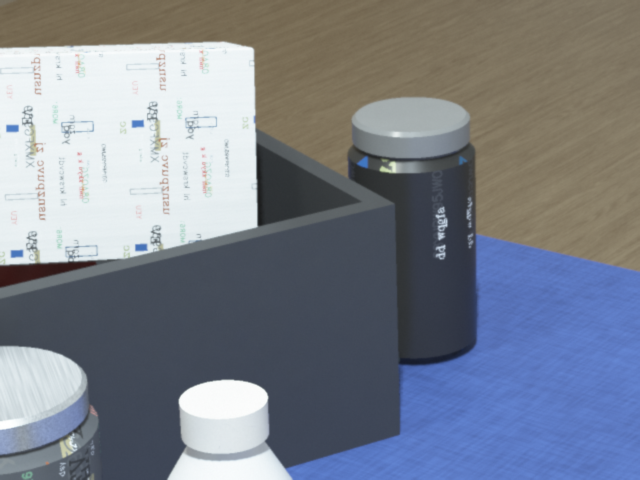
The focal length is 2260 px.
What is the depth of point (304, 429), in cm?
106.6
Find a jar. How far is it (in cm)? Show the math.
Pixel: (429, 217)
Endpoints: (411, 97), (413, 363)
Span in the image = sqrt((413 - 411)^2 + (363 - 97)^2) = 266 px
True span: about 13.8 cm
Distance from the camera = focal length * true span / span in the image = 2260 * 13.8 / 266 = 117.2 cm
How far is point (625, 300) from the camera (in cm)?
124.0
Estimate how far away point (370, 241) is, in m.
1.052
